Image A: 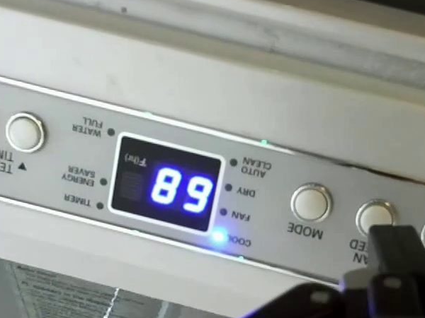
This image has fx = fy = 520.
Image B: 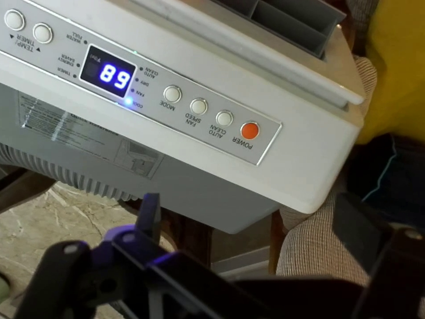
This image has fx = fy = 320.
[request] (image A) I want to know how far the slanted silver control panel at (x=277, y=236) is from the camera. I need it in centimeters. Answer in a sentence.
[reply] The range from the camera to the slanted silver control panel at (x=277, y=236) is 20.0 cm.
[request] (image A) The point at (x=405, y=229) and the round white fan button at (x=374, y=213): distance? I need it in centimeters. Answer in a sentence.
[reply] The distance separating the point at (x=405, y=229) and the round white fan button at (x=374, y=213) is roughly 3.5 cm.
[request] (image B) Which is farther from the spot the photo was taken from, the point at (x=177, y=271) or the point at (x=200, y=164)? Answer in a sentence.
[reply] Comparing how far the point at (x=177, y=271) and the point at (x=200, y=164) are from the camera, the farther is the point at (x=200, y=164).
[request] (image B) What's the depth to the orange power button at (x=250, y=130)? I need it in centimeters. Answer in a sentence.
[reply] Seen from the camera, the orange power button at (x=250, y=130) lies at a depth of 30.1 cm.
